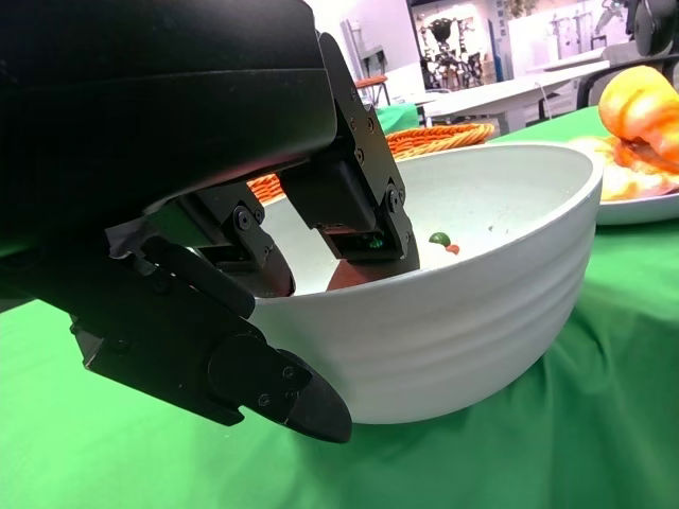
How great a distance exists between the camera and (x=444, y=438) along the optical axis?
0.18 meters

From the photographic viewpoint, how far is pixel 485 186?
0.27m

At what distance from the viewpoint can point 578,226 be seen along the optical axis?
0.475 ft

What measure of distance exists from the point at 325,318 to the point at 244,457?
116 mm

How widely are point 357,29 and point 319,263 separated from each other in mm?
1478

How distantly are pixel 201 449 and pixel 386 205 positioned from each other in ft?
0.55

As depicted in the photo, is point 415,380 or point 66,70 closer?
point 66,70

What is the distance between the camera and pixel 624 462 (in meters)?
0.16

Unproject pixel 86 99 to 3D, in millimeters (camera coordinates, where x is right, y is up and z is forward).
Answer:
(-39, 24, 62)

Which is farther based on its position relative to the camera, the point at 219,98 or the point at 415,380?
the point at 415,380

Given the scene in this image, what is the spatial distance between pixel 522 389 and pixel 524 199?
10.8 cm

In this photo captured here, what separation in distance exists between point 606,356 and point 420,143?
361mm

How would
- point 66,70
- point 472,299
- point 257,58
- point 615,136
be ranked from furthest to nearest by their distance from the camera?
point 615,136, point 472,299, point 257,58, point 66,70

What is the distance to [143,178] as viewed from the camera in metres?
0.07

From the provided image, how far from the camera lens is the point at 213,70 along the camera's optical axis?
7.7cm

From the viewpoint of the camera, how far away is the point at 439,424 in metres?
0.19

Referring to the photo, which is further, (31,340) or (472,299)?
(31,340)

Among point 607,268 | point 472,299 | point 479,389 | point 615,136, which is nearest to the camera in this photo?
point 472,299

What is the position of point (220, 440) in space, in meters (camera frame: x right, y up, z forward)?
(-0.068, -0.100, 0.222)

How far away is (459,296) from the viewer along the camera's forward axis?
0.13 metres

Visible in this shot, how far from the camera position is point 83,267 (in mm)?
85

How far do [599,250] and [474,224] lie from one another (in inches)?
3.95

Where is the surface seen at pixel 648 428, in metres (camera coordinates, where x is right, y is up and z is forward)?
(0.125, -0.072, 0.169)
